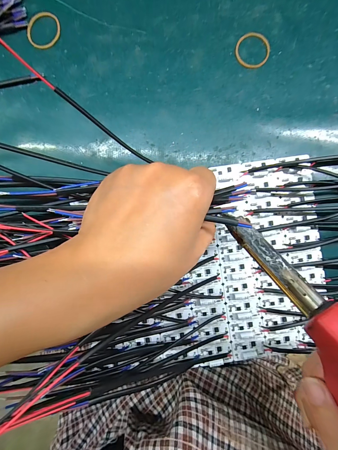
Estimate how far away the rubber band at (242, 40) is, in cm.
21.8
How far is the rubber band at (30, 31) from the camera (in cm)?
21.1
